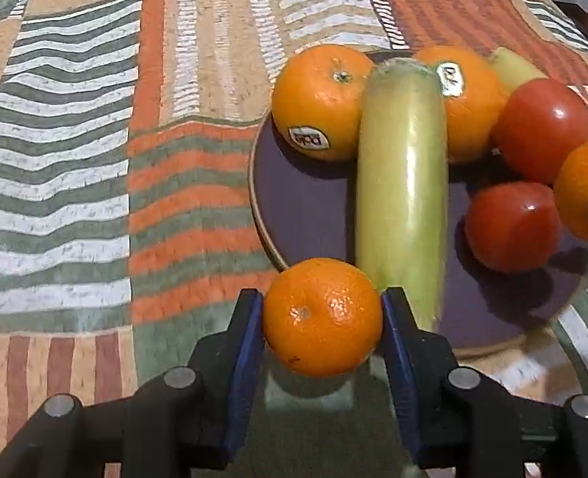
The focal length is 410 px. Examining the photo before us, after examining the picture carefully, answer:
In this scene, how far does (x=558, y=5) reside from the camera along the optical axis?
154.4cm

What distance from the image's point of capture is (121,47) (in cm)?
27.4

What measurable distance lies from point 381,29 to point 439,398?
0.29 metres

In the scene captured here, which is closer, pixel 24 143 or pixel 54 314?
pixel 54 314

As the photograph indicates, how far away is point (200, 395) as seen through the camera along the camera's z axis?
78 mm

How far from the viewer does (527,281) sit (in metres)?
0.18

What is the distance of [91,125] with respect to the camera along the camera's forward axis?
23.9 centimetres

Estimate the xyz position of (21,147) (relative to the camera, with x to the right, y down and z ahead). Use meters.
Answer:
(-0.180, -0.054, 0.222)

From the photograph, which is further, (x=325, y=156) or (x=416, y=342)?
(x=325, y=156)

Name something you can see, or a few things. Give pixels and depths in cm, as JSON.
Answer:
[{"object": "mandarin", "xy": [322, 317], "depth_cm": 10.5}, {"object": "dark round plate", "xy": [317, 220], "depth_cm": 19.5}]

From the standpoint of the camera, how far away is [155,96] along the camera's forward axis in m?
0.25

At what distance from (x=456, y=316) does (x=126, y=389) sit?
0.15m

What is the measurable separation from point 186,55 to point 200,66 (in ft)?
0.07

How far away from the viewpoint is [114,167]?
219 mm

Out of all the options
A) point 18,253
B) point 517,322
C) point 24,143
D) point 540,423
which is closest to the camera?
point 540,423

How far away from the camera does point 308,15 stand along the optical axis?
291 mm

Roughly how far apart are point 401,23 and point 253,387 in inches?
12.26

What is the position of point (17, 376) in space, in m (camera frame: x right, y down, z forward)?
(-0.130, 0.068, 0.154)
